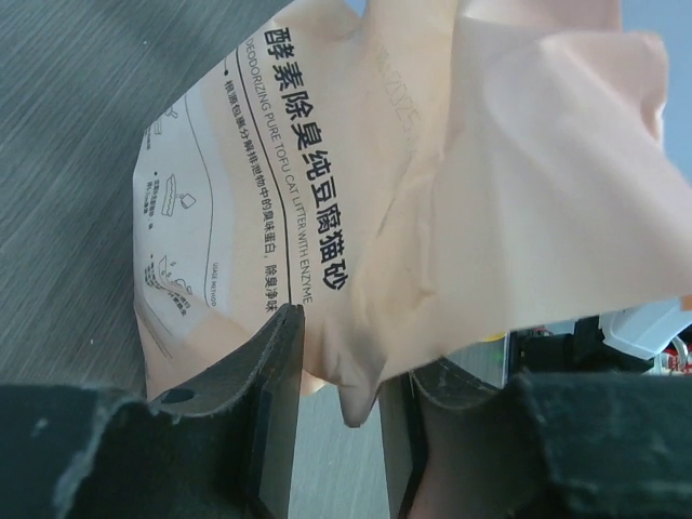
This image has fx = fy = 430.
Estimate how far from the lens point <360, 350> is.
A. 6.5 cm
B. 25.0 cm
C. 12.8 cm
C
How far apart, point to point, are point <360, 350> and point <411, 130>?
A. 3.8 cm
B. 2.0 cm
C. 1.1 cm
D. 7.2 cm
D
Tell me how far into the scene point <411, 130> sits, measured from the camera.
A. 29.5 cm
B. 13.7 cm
B
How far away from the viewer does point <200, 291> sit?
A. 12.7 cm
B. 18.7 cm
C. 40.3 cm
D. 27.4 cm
B
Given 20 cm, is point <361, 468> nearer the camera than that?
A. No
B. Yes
A
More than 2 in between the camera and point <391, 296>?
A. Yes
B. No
A
